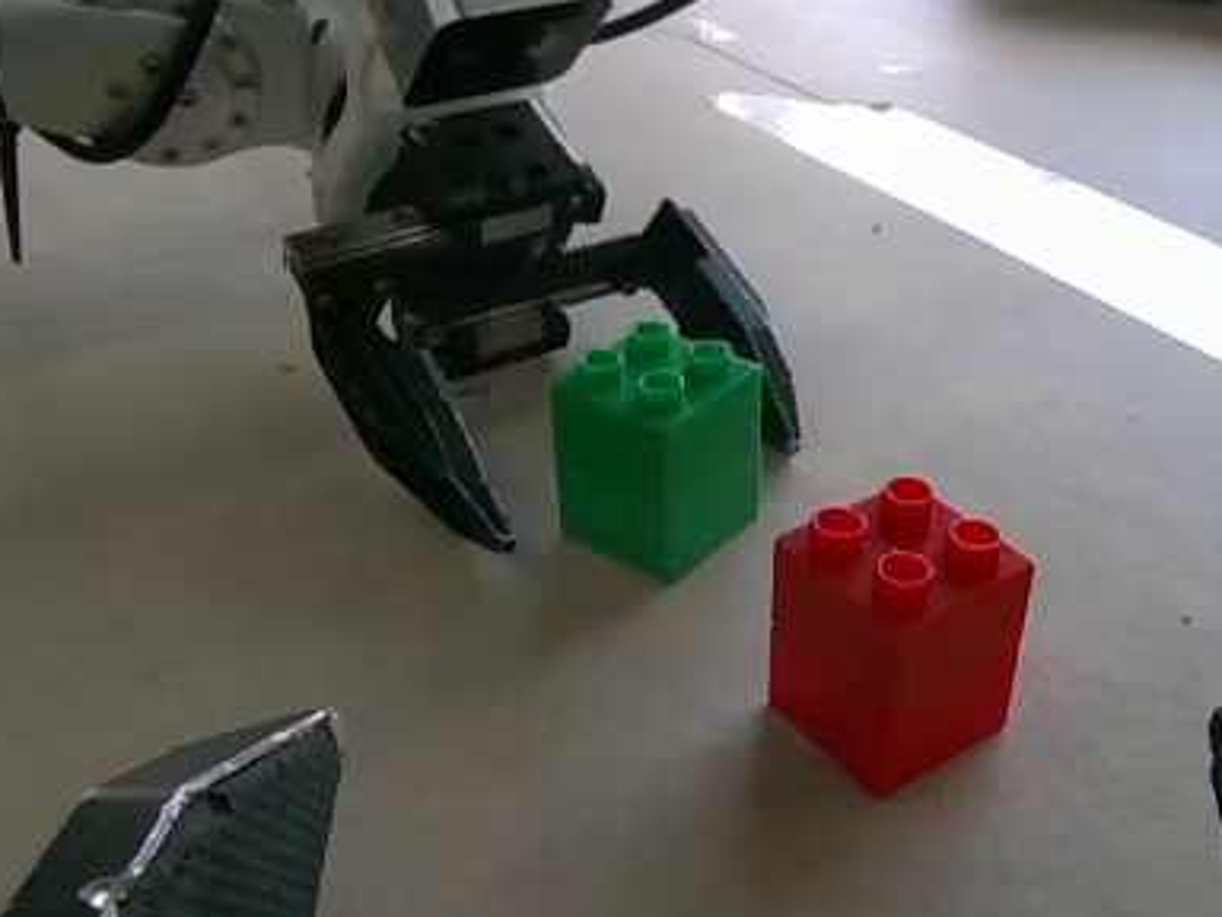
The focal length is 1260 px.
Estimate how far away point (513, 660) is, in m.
0.24
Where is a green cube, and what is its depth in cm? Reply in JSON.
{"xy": [653, 412], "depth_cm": 23.9}
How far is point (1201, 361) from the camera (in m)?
0.32
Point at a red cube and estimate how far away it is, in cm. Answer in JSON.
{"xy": [902, 597], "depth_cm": 18.9}
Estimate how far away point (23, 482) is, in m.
0.29
